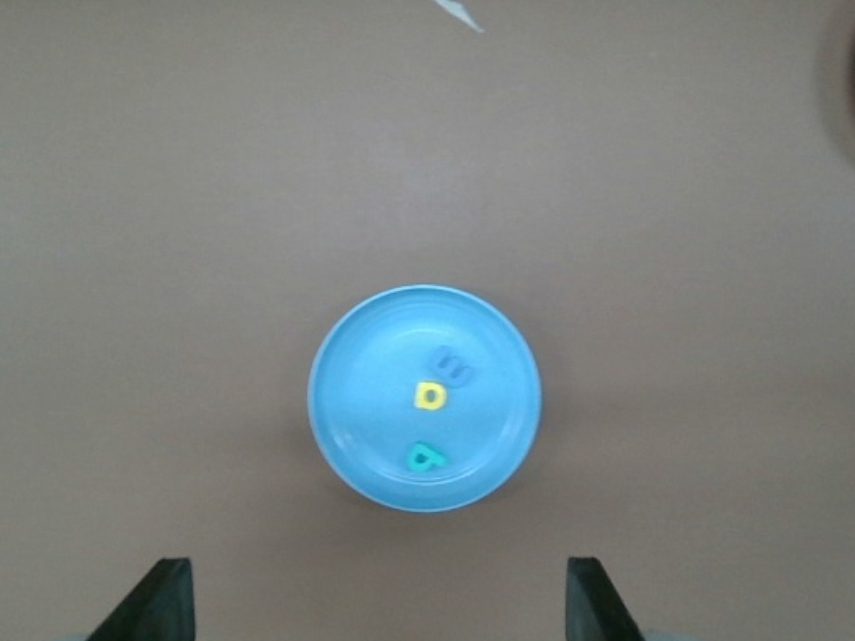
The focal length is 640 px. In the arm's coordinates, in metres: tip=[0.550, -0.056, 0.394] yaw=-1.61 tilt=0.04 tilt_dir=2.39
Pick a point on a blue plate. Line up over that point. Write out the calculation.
Blue plate: at (425, 381)
Going straight down, the gripper lands at: (422, 350)
Gap right in the image ≈ 0.003 m
Gap up in the image ≈ -0.028 m
Image right, in the arm's axes = (cos(yaw), sin(yaw)) = (cos(-1.61), sin(-1.61)) = (-0.039, -0.999)
Image up, in the arm's axes = (-sin(yaw), cos(yaw)) = (0.999, -0.039)
Move = gap right * image right + gap up * image up = 0.003 * (-0.039, -0.999) + (-0.028) * (0.999, -0.039) = (-0.028, -0.002) m
New position = tip + move = (0.550, -0.056) + (-0.028, -0.002) = (0.522, -0.058) m
Length of the move = sqrt((-0.028)^2 + (-0.002)^2) = 0.028 m
Lined up to begin with (within 0.02 m)? 0.028 >= 0.02, so no
